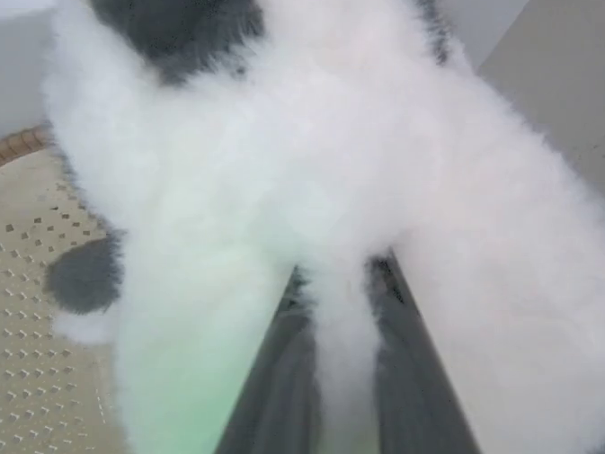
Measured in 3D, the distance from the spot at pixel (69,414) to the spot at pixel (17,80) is 222 mm.
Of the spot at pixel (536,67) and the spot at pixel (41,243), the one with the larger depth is the spot at pixel (536,67).
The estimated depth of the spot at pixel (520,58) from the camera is 462 mm.
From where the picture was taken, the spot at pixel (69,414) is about 317 mm away.
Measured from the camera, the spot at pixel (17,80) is 221 mm away.
